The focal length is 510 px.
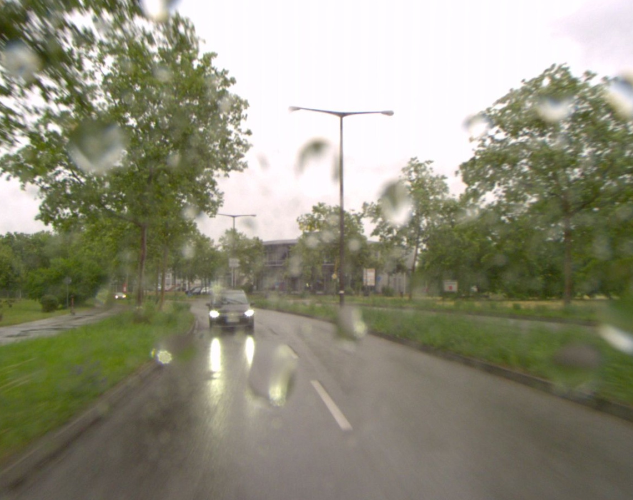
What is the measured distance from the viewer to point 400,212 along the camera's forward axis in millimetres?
36775

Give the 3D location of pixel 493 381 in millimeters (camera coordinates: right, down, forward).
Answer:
(2934, 2215, 8481)

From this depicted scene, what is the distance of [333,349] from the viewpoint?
13.6 meters

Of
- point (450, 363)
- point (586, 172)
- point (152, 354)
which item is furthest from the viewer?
point (586, 172)

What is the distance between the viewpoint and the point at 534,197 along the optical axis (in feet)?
83.6

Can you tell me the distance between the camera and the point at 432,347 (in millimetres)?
11612

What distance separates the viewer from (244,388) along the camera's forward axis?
851cm

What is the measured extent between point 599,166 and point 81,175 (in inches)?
821

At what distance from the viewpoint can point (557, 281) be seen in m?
52.7

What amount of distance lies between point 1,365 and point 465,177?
19884mm

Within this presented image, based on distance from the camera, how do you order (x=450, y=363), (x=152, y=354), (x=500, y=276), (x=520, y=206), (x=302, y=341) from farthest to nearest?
(x=500, y=276) → (x=520, y=206) → (x=302, y=341) → (x=152, y=354) → (x=450, y=363)

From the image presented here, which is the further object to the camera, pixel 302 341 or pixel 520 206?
pixel 520 206

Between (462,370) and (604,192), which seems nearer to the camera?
(462,370)

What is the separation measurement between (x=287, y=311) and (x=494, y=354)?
24.9 m

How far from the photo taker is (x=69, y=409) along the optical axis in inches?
245

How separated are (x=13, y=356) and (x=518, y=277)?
57274mm

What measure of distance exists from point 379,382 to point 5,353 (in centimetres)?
816

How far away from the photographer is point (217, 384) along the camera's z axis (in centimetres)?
889

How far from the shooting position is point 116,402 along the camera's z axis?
7.12 metres

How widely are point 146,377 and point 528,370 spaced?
21.9ft

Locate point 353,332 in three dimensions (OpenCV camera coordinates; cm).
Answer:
(134, 309, 1871)

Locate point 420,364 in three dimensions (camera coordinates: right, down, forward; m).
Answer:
(2.15, 2.43, 10.61)

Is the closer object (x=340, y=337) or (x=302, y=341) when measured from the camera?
(x=302, y=341)
